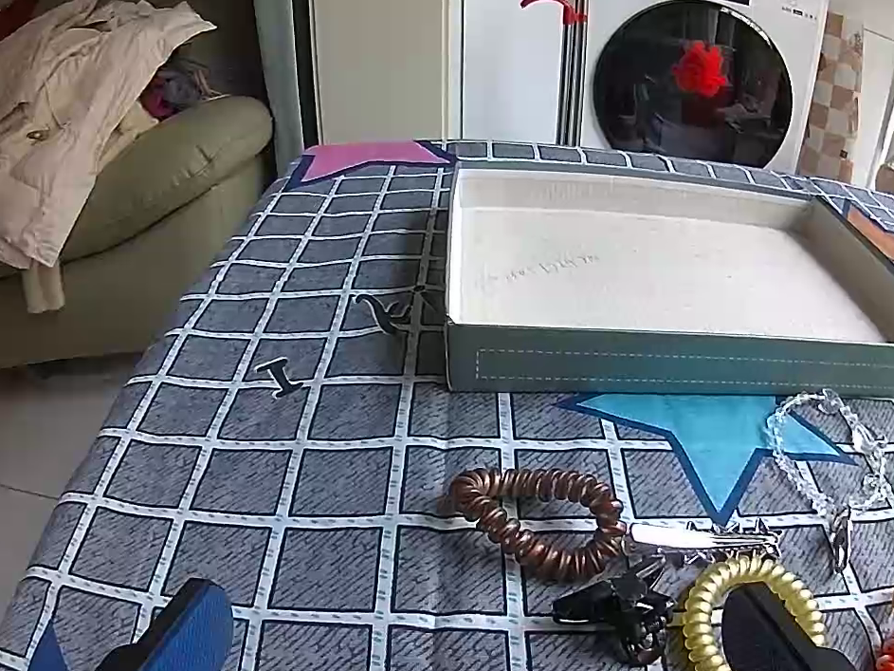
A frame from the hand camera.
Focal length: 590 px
### From the camera's view, which side of the brown coil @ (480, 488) should I push, right or left, to slide it away from the black clip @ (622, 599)?
right

### Would the black clip sit on the right once the photo is rotated through 180 degrees?
no

### If y increases upward from the bottom of the image, is the y of the black clip minus the y of the brown coil positive or negative?
negative

